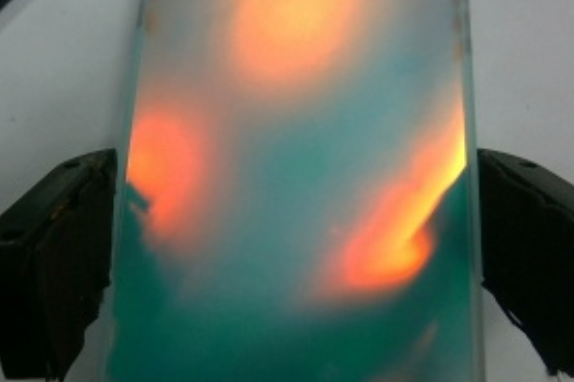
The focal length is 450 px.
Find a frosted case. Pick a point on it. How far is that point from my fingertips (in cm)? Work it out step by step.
Where the fingertips would meet: pixel (290, 187), depth ≈ 11.2 cm
Frosted case: pixel (294, 279), depth ≈ 8.6 cm
Forward = object depth - fingertip depth = 8.6 - 11.2 = -2.6 cm
Right of the fingertips ≈ -0.2 cm
Down from the fingertips ≈ 1.6 cm
Straight-line distance = sqrt(forward^2 + right^2 + down^2) = sqrt((-2.6)^2 + (-0.2)^2 + 1.6^2) = 3.1 cm
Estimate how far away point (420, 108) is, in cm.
9.2
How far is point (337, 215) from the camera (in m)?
0.09
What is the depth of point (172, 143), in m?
0.09
